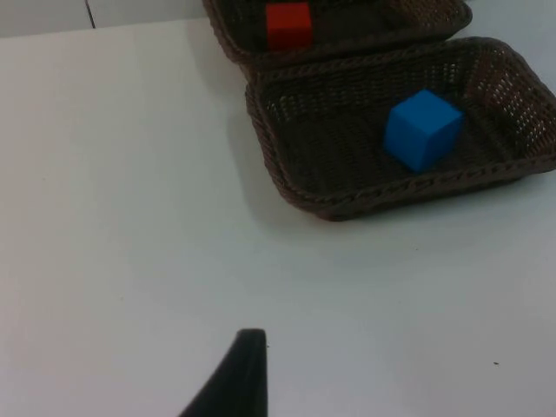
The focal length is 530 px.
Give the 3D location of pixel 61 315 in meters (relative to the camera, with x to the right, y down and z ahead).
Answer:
(-0.182, 0.080, 0.444)

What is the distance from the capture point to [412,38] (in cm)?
59.3

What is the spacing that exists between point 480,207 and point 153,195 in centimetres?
32.1

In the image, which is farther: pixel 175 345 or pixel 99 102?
pixel 99 102

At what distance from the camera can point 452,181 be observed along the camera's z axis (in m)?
0.46

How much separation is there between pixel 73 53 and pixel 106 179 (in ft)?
0.78

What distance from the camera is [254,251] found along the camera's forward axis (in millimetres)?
486

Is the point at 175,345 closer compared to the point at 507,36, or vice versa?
the point at 175,345

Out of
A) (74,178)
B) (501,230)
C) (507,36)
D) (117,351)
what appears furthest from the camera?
(507,36)

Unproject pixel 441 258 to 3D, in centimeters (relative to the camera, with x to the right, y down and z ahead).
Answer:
(14.4, 3.6, 48.2)

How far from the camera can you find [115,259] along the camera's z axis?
0.48m

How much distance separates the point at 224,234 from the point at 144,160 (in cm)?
13.4

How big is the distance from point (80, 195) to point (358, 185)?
27.4 cm

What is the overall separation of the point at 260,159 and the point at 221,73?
16.0 cm

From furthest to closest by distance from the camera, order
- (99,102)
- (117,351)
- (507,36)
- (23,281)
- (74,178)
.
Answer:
(507,36) > (99,102) > (74,178) > (23,281) > (117,351)

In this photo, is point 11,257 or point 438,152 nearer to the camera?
point 11,257

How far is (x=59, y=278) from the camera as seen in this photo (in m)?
0.47

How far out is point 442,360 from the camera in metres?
0.42

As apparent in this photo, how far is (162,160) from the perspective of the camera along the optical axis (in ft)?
1.84

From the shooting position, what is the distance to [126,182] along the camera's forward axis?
54.0 cm

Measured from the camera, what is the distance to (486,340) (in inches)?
16.95

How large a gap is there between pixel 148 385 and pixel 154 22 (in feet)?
1.69

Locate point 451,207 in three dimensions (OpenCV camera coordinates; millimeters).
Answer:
(165, -11, 521)
